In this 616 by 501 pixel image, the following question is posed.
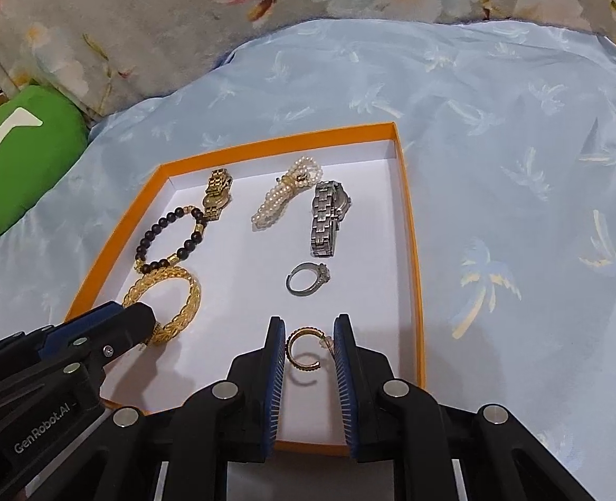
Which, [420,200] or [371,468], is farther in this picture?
[420,200]

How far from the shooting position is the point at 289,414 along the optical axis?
0.134 metres

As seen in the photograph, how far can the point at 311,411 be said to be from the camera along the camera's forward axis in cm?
13.3

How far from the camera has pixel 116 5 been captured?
1.045 feet

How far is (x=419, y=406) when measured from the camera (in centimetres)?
6.8

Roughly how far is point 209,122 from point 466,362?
35.3 centimetres

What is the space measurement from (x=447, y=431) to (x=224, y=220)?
0.686 ft

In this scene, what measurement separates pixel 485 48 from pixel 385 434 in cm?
37.5

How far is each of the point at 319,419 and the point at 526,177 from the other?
204 millimetres

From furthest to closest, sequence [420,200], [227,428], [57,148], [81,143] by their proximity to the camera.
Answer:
1. [81,143]
2. [57,148]
3. [420,200]
4. [227,428]

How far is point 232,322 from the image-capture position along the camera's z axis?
176 millimetres

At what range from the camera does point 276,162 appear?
0.254 meters

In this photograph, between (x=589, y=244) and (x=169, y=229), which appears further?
(x=169, y=229)

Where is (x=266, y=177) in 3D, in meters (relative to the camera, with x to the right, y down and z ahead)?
(-0.033, -0.059, 0.259)

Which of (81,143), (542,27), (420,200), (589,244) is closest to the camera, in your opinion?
(589,244)

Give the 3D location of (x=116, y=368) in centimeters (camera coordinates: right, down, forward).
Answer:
(-12.0, 7.4, 17.1)

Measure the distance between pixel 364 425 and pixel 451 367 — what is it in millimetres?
80

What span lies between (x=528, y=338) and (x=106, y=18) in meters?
0.610

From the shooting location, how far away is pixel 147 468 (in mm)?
58

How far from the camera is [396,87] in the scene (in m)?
0.279

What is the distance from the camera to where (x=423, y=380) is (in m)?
0.101

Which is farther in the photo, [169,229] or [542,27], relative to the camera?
[542,27]

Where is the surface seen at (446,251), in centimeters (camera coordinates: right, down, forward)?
(7.7, 0.1, 17.0)
